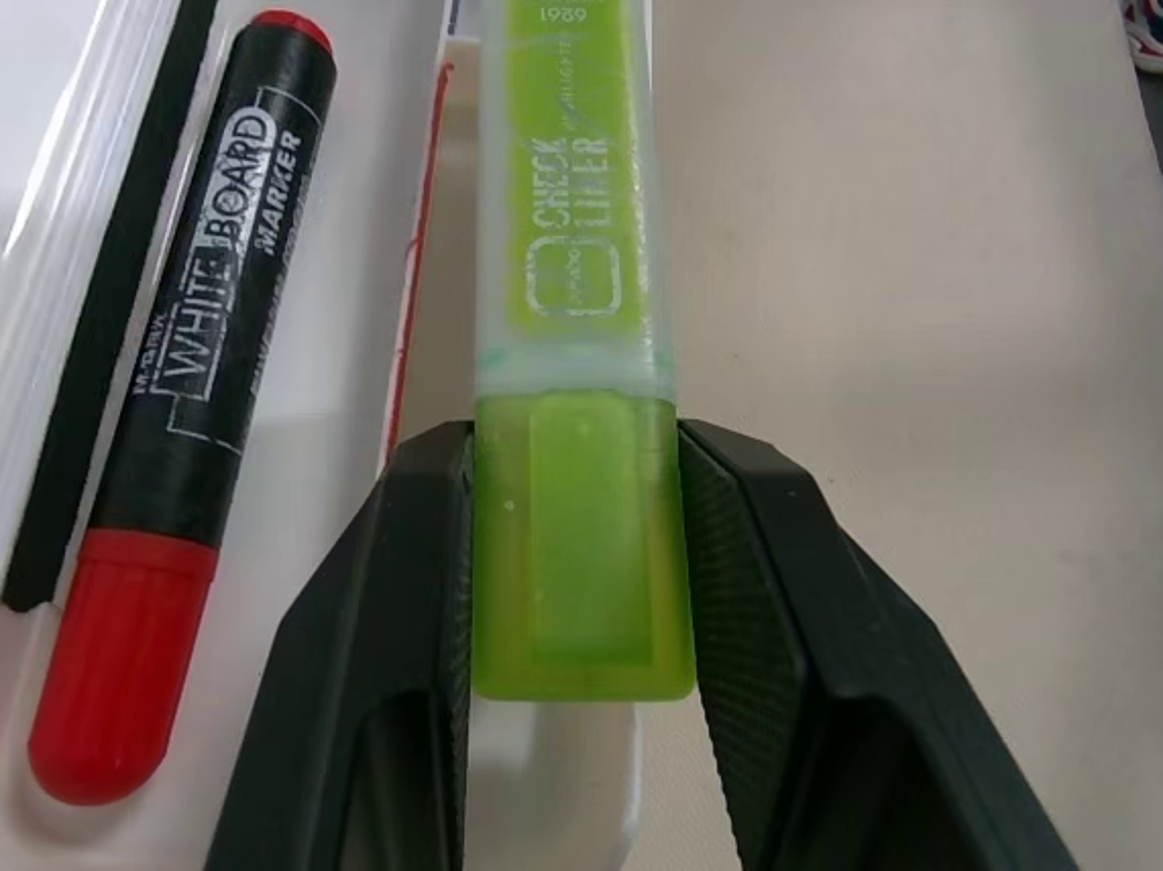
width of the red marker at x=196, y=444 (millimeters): 18
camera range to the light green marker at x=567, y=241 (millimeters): 98
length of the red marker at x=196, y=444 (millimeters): 130
